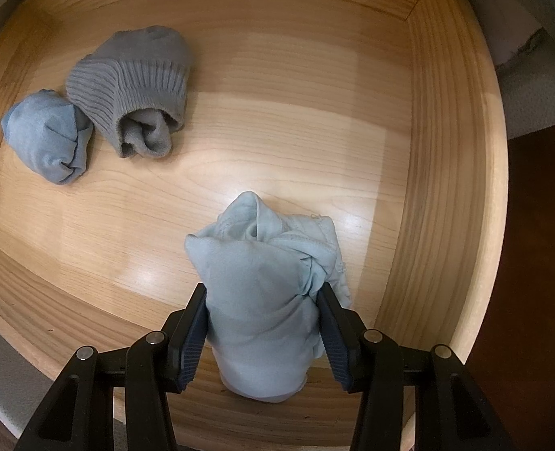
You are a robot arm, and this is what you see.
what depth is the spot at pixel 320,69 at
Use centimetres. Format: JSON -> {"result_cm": 12.9}
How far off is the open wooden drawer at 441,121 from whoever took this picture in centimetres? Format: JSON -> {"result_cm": 10.1}
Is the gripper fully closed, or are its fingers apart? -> Partly open, around a fabric bundle
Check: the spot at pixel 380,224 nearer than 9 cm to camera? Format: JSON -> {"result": false}
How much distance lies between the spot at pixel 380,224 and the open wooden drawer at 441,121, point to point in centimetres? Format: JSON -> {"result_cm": 6.9}
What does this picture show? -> It shows a black gripper with a pale, bundled piece of fabric between its fingers in a wooden drawer that also holds two other bundled fabric items.
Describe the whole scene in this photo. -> A black two-fingered gripper reaches into a light wooden drawer and holds a bundled pale blue-grey cloth item. Two more bundled fabric items, one dark grey and one blue-grey, lie toward the upper left on the wooden bottom.
